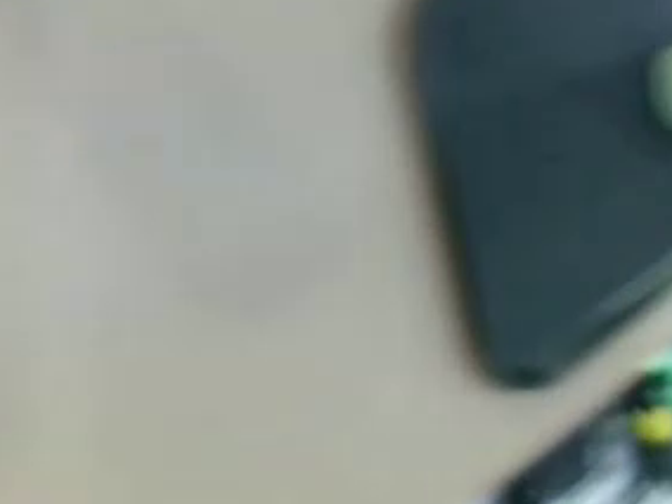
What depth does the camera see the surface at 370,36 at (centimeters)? 45.5 centimeters
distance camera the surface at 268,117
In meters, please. 0.415 meters
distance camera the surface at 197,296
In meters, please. 0.392 meters
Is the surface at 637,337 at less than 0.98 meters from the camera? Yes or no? yes
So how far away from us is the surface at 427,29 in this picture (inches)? 18.4 inches
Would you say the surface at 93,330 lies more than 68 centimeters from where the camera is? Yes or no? no
